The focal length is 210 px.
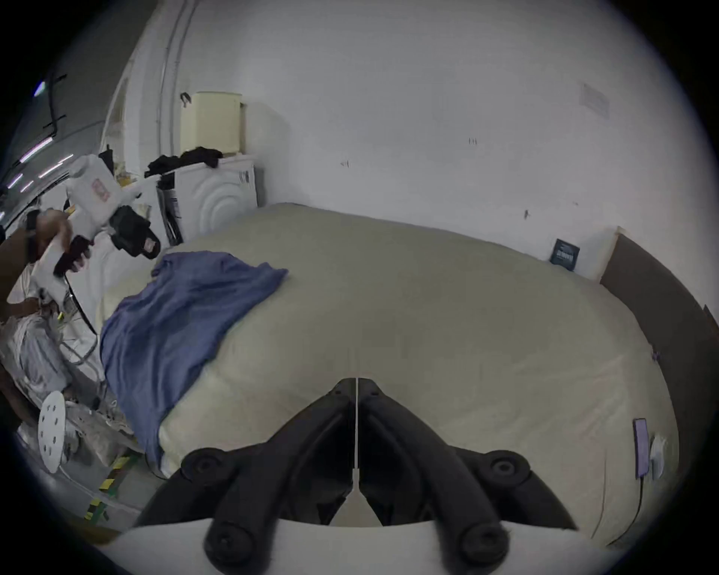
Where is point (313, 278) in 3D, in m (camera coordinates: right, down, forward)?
(-0.114, -0.023, 0.517)

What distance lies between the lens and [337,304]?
440 millimetres

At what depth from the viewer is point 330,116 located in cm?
90.7

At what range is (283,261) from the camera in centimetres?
58.2

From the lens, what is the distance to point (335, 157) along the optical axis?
1031 mm

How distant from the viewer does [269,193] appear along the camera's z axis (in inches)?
51.48

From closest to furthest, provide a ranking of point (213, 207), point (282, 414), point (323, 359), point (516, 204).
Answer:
point (282, 414), point (323, 359), point (516, 204), point (213, 207)

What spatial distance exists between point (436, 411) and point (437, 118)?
111.1 centimetres

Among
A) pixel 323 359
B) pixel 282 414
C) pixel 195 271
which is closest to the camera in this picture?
pixel 282 414

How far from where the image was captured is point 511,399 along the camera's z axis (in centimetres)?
25.9

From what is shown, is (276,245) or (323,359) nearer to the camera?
(323,359)

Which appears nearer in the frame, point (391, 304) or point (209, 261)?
point (391, 304)

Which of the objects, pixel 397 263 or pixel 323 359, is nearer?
pixel 323 359

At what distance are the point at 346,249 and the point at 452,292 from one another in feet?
1.151

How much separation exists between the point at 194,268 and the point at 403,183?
976mm

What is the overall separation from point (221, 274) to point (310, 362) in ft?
1.273

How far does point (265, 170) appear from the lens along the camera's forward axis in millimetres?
1227

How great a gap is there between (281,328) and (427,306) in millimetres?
307

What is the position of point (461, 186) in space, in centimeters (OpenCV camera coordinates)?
(48.8, -48.3, 87.1)

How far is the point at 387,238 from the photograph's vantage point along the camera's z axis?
78.1cm

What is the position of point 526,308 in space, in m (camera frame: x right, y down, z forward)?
(0.447, 0.055, 0.456)

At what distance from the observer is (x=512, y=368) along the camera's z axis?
0.308 m

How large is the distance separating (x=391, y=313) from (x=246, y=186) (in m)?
1.222
